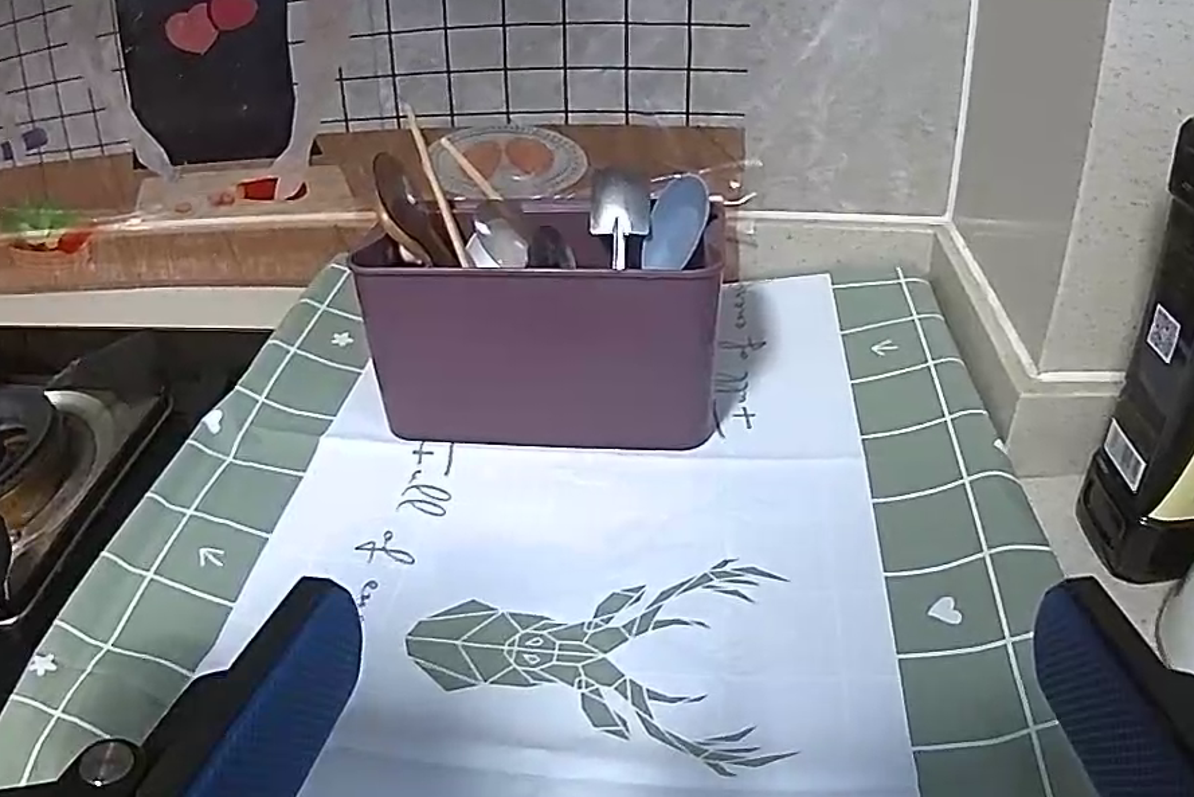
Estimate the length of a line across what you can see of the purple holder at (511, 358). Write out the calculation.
True size ≈ 17.9 cm
Edges: (363, 316), (715, 331)
Size in the image = √((715 - 363)² + (331 - 316)²) = 352 px
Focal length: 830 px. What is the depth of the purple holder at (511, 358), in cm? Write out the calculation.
Distance = focal length × true size / size in the image = 830 × 17.9 / 352 = 42.2 cm
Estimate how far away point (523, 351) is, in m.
0.407
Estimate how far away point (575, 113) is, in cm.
53.8
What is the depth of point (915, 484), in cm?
40.5
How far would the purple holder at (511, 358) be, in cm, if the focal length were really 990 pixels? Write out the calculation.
Distance = focal length × true size / size in the image = 990 × 17.9 / 352 = 50.3 cm
